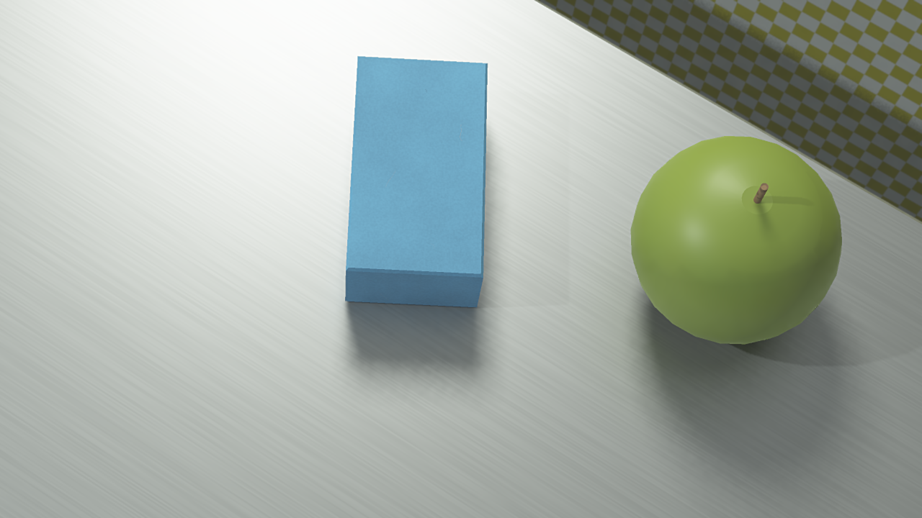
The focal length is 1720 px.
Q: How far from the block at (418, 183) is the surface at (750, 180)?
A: Approx. 4.3 inches
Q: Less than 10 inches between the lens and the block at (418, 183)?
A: No
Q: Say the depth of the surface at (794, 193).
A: Approx. 21.5 inches
